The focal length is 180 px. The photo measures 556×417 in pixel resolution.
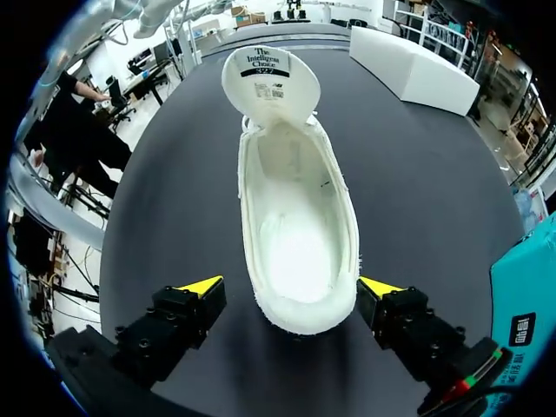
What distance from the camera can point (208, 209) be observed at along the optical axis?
0.22m

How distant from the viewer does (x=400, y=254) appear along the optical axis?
0.18 meters

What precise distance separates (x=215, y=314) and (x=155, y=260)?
0.17 meters

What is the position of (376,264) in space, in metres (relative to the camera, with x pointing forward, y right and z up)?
(0.181, 0.095, -0.056)

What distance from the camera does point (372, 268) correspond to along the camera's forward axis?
0.590ft

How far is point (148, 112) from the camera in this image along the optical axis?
181.5 cm

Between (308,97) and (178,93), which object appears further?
(178,93)

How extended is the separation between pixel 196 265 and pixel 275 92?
0.20 metres

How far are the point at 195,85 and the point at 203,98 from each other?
0.16 meters

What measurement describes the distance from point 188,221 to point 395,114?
0.43 m

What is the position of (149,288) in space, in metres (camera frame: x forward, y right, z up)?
(0.178, -0.193, -0.103)

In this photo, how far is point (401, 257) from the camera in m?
0.18

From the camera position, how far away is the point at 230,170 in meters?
0.25

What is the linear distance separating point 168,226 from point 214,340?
0.16 m

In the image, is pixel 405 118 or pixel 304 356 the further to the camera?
pixel 405 118

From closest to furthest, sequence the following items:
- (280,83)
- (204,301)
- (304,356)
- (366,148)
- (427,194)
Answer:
(204,301) → (280,83) → (304,356) → (427,194) → (366,148)

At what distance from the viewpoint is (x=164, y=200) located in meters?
0.24

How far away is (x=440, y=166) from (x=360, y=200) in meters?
0.19

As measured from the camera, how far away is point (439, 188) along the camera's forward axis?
215mm

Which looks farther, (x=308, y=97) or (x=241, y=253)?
(x=241, y=253)

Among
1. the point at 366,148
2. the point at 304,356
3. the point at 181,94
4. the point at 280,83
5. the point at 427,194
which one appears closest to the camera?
the point at 280,83

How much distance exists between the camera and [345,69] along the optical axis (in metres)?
0.41

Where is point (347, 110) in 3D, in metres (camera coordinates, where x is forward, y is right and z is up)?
(0.297, 0.107, 0.197)
